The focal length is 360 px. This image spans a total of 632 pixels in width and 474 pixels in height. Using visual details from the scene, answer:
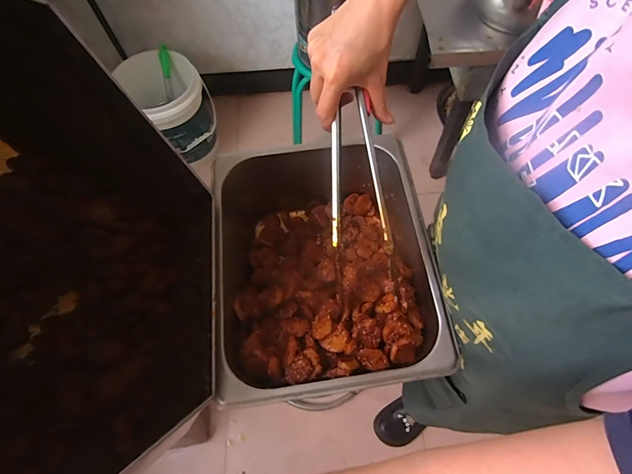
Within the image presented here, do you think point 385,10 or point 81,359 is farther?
point 81,359

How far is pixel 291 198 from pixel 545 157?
1.409ft

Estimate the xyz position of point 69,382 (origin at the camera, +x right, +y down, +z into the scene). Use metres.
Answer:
(-0.318, 0.188, 0.492)

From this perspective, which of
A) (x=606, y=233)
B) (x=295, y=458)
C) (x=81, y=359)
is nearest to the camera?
(x=606, y=233)

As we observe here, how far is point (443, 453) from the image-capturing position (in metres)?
0.18

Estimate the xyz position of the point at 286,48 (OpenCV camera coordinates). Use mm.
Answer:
(-113, -740, 1439)

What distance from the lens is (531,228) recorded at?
0.20 m

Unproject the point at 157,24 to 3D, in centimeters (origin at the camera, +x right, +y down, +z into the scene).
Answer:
(-56.1, -76.1, 133.6)

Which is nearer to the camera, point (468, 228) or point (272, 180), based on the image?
point (468, 228)

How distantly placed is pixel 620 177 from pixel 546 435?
0.408 ft

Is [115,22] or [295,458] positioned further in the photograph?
[115,22]

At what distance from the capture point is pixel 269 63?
1.49 metres

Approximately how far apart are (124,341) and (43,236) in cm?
19.3

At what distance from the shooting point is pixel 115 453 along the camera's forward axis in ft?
1.49

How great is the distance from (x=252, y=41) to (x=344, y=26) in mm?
1222

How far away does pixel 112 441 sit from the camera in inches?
18.17

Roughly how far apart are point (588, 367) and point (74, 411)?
21.92 inches

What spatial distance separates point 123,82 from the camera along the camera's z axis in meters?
1.31

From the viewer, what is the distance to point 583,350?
0.21 meters

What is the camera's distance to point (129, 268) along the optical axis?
0.57 metres

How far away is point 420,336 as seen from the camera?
1.408 ft

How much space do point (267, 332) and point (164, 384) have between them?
0.554ft

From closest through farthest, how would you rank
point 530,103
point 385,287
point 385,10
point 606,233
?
point 606,233 < point 530,103 < point 385,10 < point 385,287
